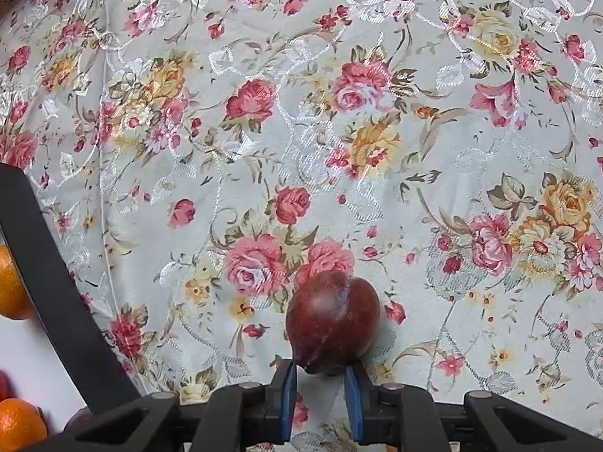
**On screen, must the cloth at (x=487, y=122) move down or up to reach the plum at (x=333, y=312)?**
Down.

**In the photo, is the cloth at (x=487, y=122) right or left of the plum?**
Right.

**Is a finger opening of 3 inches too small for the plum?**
No.

